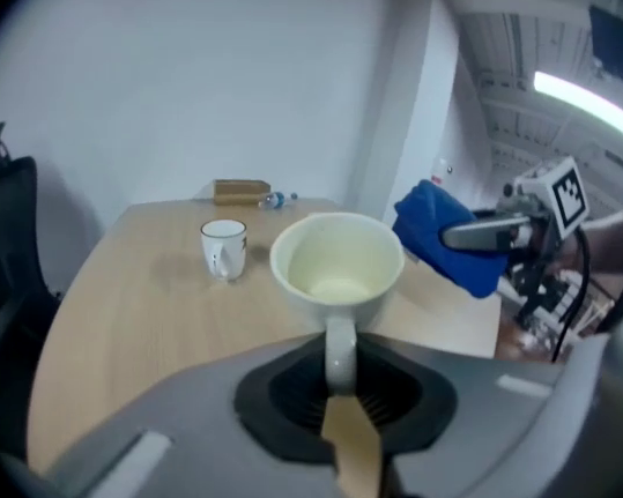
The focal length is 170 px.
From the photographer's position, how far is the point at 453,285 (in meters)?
0.418

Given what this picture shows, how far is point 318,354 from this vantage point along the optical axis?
0.086m

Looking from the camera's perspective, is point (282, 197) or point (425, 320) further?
point (282, 197)

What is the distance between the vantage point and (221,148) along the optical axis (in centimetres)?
63.7

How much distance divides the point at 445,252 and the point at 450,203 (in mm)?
54

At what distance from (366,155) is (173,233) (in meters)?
1.125

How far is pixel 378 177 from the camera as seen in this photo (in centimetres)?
103.4

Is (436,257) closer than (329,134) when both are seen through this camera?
Yes

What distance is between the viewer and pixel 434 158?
105.9cm

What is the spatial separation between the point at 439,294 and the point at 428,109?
1.178 m

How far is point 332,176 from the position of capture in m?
0.990

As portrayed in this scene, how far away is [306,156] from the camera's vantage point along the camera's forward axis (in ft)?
2.789

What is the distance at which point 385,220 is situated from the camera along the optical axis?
42.53 inches

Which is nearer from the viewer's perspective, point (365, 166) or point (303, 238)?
point (303, 238)

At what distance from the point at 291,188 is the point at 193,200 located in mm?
475

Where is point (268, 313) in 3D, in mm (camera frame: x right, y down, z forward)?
(-69, 103, 269)

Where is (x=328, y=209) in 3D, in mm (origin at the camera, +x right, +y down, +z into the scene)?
(83, -193, 835)

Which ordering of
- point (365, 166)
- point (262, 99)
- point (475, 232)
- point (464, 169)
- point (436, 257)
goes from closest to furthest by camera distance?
point (475, 232)
point (436, 257)
point (262, 99)
point (365, 166)
point (464, 169)

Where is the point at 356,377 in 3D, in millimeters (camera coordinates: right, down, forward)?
(24, 74, 85)

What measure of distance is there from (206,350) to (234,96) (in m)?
0.839

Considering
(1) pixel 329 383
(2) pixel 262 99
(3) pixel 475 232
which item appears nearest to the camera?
(1) pixel 329 383

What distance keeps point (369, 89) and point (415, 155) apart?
51.0 cm

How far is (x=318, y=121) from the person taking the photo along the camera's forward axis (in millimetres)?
777
